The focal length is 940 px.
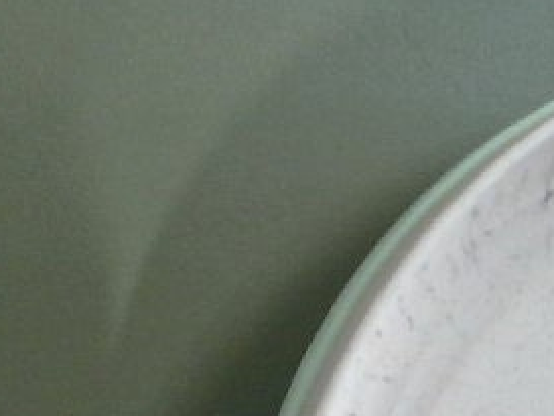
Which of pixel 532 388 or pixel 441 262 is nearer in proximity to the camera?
pixel 441 262

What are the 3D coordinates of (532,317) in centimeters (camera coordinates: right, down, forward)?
(5.5, 2.4, 20.7)

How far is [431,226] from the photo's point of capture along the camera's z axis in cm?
18.2

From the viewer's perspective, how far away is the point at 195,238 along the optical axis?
192mm

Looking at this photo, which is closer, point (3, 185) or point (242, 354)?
point (3, 185)

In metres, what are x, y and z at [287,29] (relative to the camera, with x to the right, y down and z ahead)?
(0.002, -0.037, 0.196)

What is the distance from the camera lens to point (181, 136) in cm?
18.9

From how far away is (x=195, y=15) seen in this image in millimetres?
189

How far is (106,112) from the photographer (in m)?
0.184

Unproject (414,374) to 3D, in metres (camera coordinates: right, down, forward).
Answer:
(0.028, 0.034, 0.193)

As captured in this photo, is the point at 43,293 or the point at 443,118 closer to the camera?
the point at 43,293

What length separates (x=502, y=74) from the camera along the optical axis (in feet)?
0.710

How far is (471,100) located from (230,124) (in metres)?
0.057

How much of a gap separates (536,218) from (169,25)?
3.36 inches

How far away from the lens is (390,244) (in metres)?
0.186

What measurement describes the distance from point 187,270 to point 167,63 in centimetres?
4.2

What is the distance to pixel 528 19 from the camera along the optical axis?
218 millimetres

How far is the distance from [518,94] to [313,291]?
0.218ft

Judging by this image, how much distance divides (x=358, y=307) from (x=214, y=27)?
63 millimetres

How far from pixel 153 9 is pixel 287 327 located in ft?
0.235

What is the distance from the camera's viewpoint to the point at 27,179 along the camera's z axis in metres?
0.179
